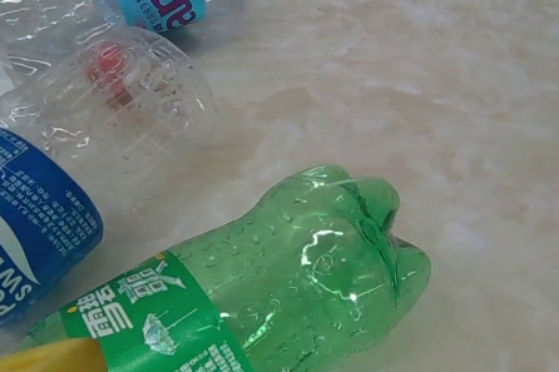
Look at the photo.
**Question:** As seen from the wrist camera, should the green-labelled bottle at (214, 333) be pushed left or right so that it lines up with the gripper?
**Answer:** right

**Question:** In this wrist-camera shot, is the blue-capped bottle at (67, 153) to the right or the left of the green-labelled bottle at (214, 333)?
**Answer:** left

**Question:** Toward the green-labelled bottle at (214, 333) in the image: is the blue-capped bottle at (67, 153) moved up or down?
**Answer:** down

**Question:** Determine whether a 2in forward translation of the gripper leaves the fingertips short of the point level with the blue-capped bottle at (67, 153). True or false?
**Answer:** true

